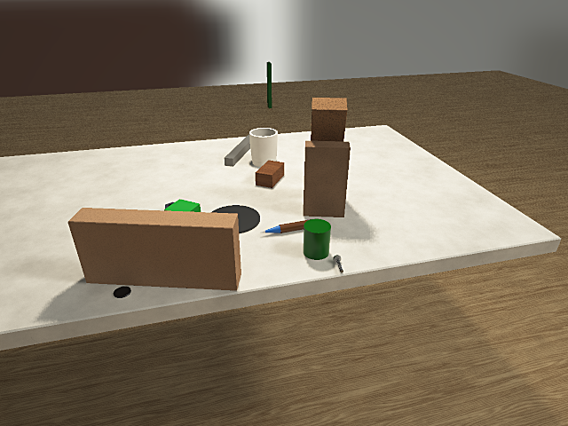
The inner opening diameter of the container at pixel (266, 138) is 56 mm.
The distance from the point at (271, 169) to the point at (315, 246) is 283 mm.
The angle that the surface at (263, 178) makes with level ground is 89 deg.
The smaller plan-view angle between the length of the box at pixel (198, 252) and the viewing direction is 86 deg.
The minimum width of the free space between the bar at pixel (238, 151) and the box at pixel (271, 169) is 88 mm.
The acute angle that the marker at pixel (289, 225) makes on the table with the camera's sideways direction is 19 deg.
